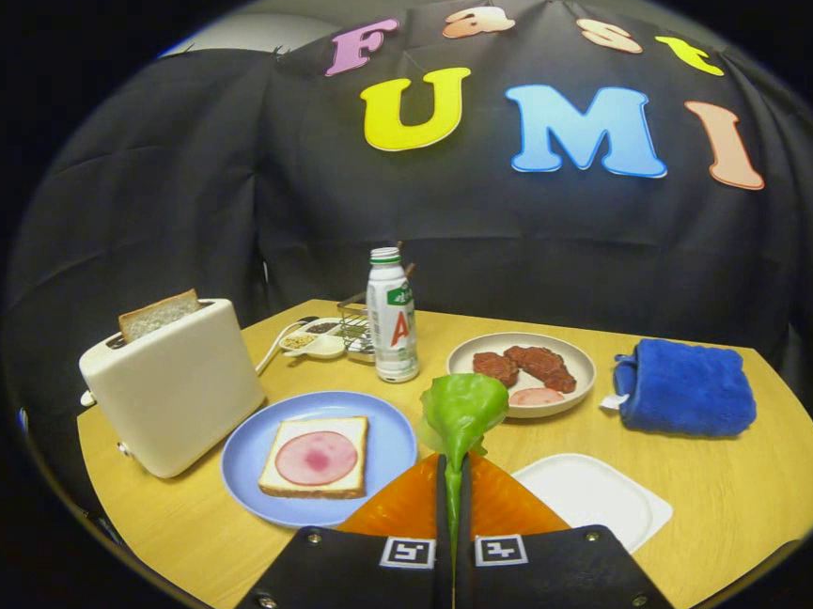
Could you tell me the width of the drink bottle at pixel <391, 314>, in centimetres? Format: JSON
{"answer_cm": 6.1}
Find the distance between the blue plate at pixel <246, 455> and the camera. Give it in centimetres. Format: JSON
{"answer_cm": 24.7}
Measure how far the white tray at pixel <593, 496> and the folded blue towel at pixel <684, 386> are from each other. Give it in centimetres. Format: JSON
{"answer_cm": 17.7}
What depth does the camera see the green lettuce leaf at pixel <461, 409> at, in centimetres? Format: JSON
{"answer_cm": 14.7}
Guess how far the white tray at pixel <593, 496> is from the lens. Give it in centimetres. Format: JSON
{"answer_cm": 20.7}
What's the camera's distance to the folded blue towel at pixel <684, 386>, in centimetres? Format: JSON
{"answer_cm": 26.7}
